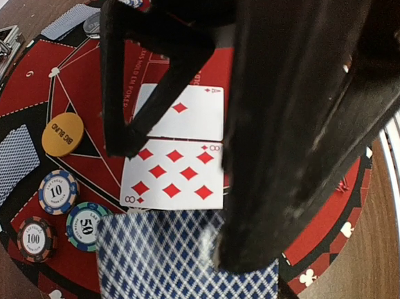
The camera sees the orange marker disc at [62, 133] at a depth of 202 millimetres.
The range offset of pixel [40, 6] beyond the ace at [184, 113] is 104 millimetres.
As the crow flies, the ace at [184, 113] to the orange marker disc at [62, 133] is 122 millimetres.
